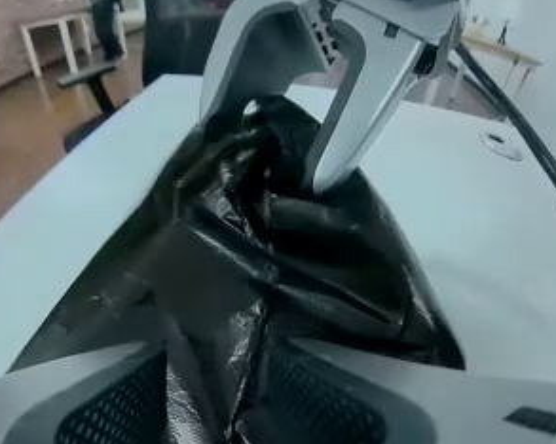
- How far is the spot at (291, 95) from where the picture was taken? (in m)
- about 0.390m
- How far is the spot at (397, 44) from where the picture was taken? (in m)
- about 0.121m
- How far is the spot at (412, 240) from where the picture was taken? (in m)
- about 0.225m
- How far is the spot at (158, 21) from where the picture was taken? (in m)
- about 0.857m
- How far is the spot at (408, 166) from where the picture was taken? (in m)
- about 0.297m
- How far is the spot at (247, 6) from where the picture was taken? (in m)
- about 0.143m
